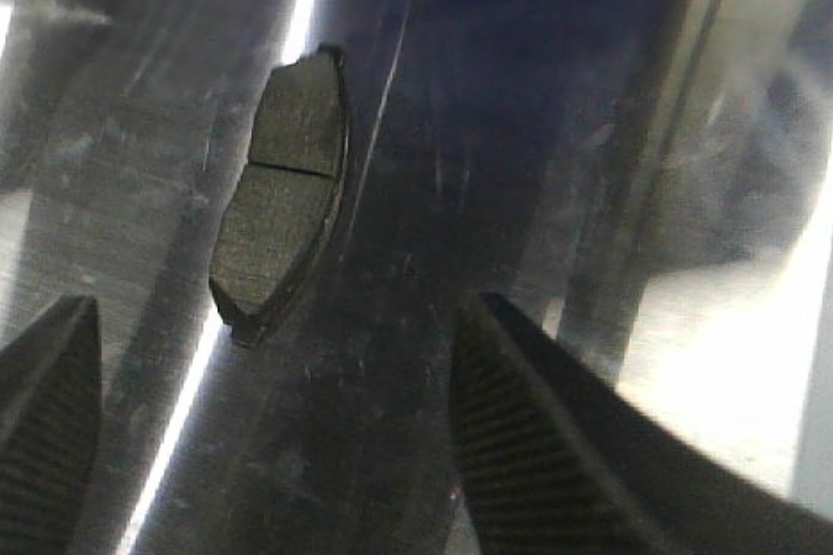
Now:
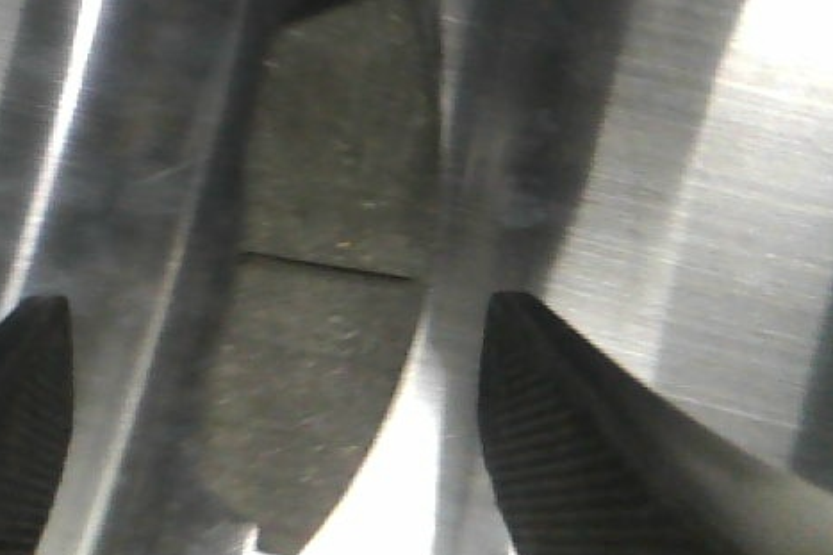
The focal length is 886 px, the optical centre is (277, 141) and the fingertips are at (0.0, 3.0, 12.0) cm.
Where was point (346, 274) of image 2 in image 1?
[294, 171]
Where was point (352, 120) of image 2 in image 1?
[303, 102]
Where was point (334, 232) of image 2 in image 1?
[290, 150]
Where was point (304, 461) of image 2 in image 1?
[263, 262]
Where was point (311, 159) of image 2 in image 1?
[283, 118]
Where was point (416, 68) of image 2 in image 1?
[332, 81]
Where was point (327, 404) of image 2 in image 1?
[277, 232]
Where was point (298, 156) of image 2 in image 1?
[277, 116]
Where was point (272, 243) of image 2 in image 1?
[260, 157]
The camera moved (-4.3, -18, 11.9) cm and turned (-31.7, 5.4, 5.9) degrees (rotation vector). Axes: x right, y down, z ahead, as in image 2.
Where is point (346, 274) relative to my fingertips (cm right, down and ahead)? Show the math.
Same point in image 1: (294, 171)
Lens distortion: small
With the camera's turn undone = (294, 171) rotated by (31.7, -5.4, -5.9) degrees = (179, -363)
Shift in y = -363 - 274 = -637 px
Pixels from centre = -363 - 141 = -504 px
Depth = (focal length · move down - pixels from centre · move ahead) / shift = (886 · (-18) - (-504) · 11.9) / (-637) = (-15948 - (-5997.6)) / (-637) = -9950.4 / (-637) = 15.6 cm
Right of the camera = (x - centre x) · depth / focal length = (346 - 277) · 15.6 / 886 = 1.2 cm
Down from the camera = (y - centre y) · depth / focal length = (274 - 141) · 15.6 / 886 = 2.3 cm
From the fingertips = (right, down, depth) - fingertips = (1.2, 2.3, 15.6) - (0.0, 3.0, 12.0) = (1.2, -0.7, 3.6) cm
Between the fingers? no
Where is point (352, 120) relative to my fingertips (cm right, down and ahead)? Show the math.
Same point in image 1: (303, 102)
Lens distortion: small
With the camera's turn undone = (303, 102) rotated by (31.7, -5.4, -5.9) degrees = (179, -460)
Shift in y = -460 - 120 = -580 px
Pixels from centre = -460 - 141 = -601 px
Depth = (focal length · move down - pixels from centre · move ahead) / shift = (886 · (-18) - (-601) · 11.9) / (-580) = (-15948 - (-7151.9)) / (-580) = -8796.1 / (-580) = 15.2 cm
Right of the camera = (x - centre x) · depth / focal length = (352 - 277) · 15.2 / 886 = 1.3 cm
Down from the camera = (y - centre y) · depth / focal length = (120 - 141) · 15.2 / 886 = -0.4 cm
From the fingertips = (right, down, depth) - fingertips = (1.3, -0.4, 15.2) - (0.0, 3.0, 12.0) = (1.3, -3.4, 3.2) cm
Between the fingers? no
